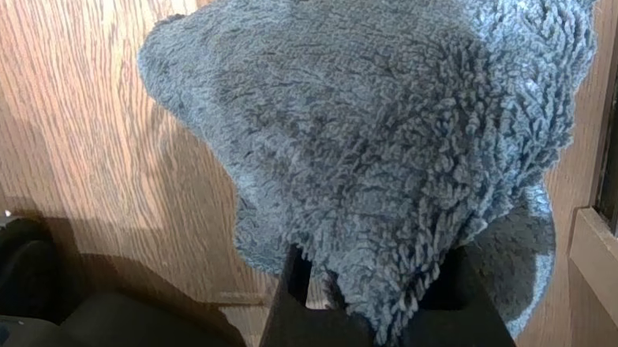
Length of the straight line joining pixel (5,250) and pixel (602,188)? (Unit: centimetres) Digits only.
54.5

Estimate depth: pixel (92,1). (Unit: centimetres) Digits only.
43.8

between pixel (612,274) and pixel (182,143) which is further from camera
pixel (182,143)

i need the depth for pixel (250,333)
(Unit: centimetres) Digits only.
59.2

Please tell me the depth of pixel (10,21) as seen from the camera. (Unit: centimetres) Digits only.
45.1

